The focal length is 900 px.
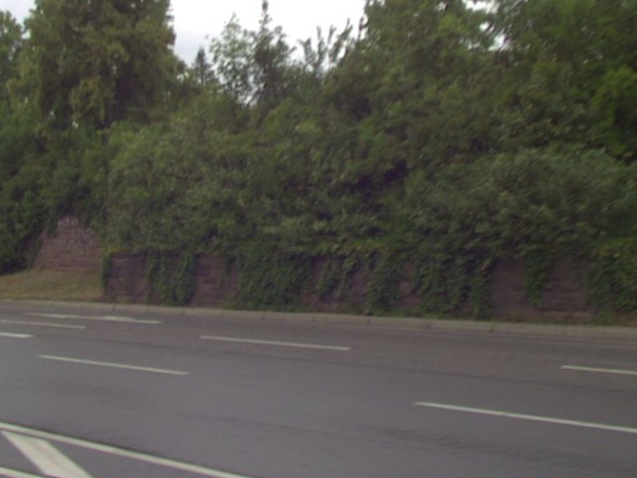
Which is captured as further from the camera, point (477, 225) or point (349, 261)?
point (349, 261)

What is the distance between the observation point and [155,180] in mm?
22034

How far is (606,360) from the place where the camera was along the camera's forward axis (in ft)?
41.2

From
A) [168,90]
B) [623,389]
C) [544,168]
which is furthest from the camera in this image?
[168,90]

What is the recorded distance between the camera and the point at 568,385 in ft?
34.7

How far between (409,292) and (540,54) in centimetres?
514

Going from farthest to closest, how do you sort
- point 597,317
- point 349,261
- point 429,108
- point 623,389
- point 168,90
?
point 168,90 → point 429,108 → point 349,261 → point 597,317 → point 623,389

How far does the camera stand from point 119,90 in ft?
102

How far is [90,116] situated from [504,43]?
14698mm

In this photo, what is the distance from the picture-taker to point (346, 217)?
18379 millimetres

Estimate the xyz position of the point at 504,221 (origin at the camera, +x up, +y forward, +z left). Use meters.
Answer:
(0.29, 15.93, -3.11)

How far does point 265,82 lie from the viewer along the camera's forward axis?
2345cm

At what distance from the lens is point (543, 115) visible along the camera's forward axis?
17.2 m

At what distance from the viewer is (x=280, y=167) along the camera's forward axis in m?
19.6

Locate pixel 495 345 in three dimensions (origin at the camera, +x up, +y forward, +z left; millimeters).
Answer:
(-1637, 14798, -2755)

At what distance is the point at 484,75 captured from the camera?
58.9 feet

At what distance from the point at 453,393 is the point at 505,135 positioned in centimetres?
849

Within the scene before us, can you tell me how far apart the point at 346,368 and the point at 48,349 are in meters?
5.34

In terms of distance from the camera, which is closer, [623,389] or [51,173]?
[623,389]

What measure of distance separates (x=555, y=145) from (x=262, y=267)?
20.4 ft

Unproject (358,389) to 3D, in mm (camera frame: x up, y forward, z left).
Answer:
(-1616, 10062, -405)

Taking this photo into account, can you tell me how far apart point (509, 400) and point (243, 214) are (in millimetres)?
11086

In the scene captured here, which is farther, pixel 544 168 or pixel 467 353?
pixel 544 168
